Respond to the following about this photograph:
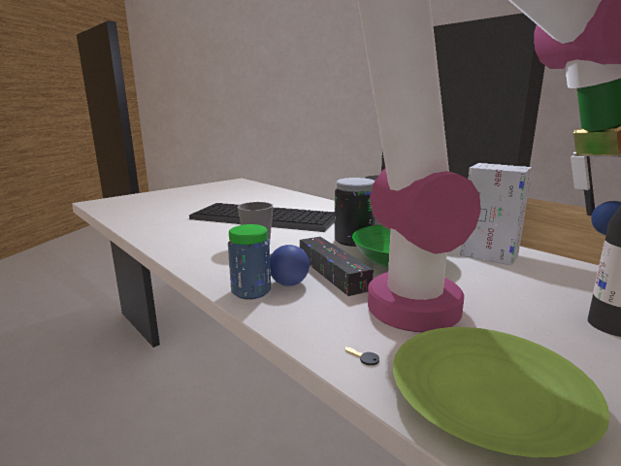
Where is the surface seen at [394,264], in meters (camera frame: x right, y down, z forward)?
(0.113, 0.042, 0.560)

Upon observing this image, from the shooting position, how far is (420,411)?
0.377 m

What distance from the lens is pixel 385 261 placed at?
0.705 metres

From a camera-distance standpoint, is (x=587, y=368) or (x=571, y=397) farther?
(x=587, y=368)

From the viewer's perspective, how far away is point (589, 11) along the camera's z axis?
0.519m

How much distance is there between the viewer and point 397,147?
49.4 cm

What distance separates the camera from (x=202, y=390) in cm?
172.0

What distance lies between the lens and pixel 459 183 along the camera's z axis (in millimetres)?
494

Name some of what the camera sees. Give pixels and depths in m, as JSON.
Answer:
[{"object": "ball", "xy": [289, 265], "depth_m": 0.639}, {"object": "box", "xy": [338, 266], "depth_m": 0.656}, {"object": "key", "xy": [365, 356], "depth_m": 0.484}, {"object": "plate", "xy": [501, 392], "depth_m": 0.422}]

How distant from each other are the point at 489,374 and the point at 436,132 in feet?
0.906

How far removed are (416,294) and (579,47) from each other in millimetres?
394

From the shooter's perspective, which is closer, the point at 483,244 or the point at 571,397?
the point at 571,397

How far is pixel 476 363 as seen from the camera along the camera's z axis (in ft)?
1.538

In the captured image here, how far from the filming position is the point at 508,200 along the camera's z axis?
2.379ft

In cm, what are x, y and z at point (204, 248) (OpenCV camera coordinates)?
(-21.7, 3.1, 85.1)

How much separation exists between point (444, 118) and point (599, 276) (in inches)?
77.19

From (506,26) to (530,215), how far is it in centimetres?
95.5

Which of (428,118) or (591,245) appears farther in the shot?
(591,245)
